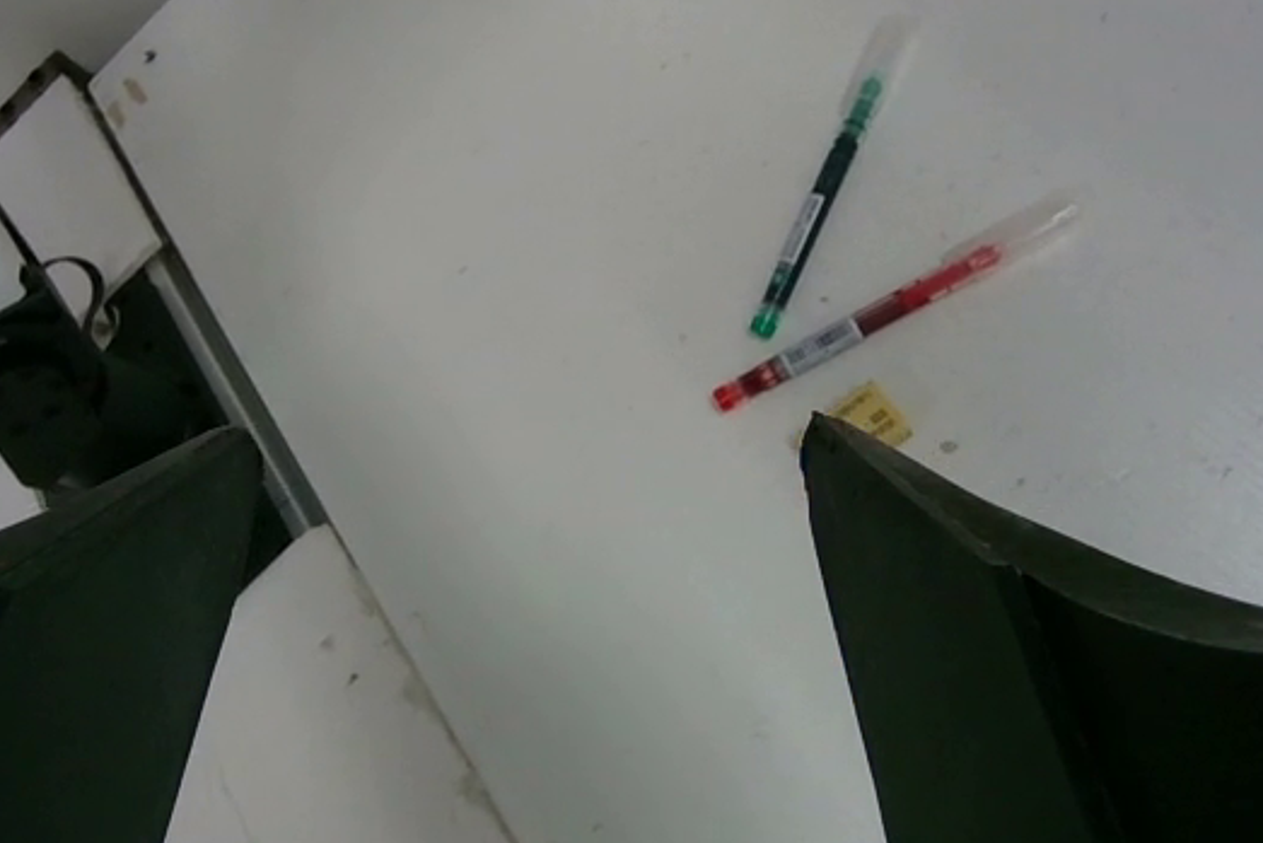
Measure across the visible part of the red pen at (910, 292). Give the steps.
Actual span ≈ 14.4 cm
Endpoints: (712, 398), (1075, 205)
Apparent span = √((1075 − 712)² + (398 − 205)²) = 411 px
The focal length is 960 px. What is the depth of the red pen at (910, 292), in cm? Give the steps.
Depth = focal length × actual span ÷ apparent span = 960 × 14.4 ÷ 411 = 33.6 cm
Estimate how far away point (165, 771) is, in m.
0.115
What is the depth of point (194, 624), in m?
0.124
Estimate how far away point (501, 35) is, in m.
0.477
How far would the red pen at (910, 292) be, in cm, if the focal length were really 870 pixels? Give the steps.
Depth = focal length × actual span ÷ apparent span = 870 × 14.4 ÷ 411 = 30.5 cm
